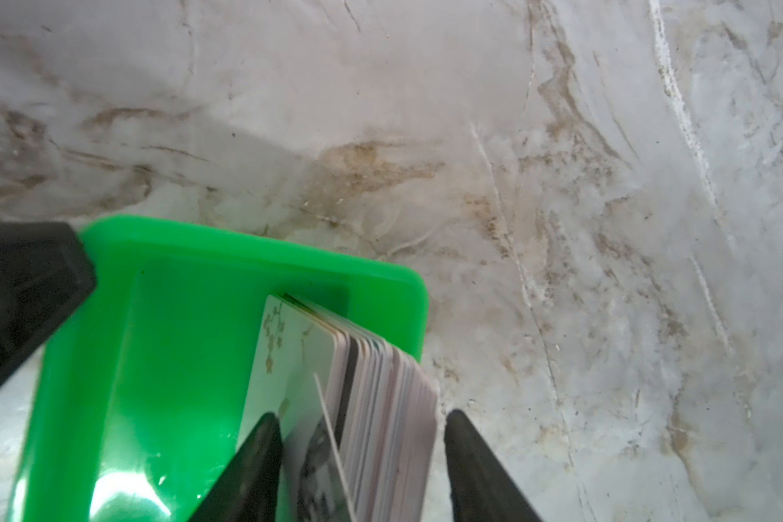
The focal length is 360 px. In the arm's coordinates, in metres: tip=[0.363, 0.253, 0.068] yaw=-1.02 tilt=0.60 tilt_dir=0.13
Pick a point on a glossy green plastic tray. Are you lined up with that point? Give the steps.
Glossy green plastic tray: at (156, 444)
Where the gripper would land if it went straight down: (367, 432)
Offset right in the picture ≈ -0.061 m
Offset up in the picture ≈ -0.014 m
Picture right, in the arm's axes = (cos(yaw), sin(yaw)) = (cos(-1.02), sin(-1.02)) = (0.523, -0.852)
Picture up, in the arm's axes = (-sin(yaw), cos(yaw)) = (0.852, 0.523)
Move = offset right × picture right + offset up × picture up = -0.061 × (0.523, -0.852) + (-0.014) × (0.852, 0.523) = (-0.044, 0.045) m
Target = tip + move = (0.363, 0.253) + (-0.044, 0.045) = (0.319, 0.298) m
Distance to move = √((-0.044)² + 0.045²) = 0.063 m
Lined up (within 0.02 m)? 0.063 ≥ 0.02, so no
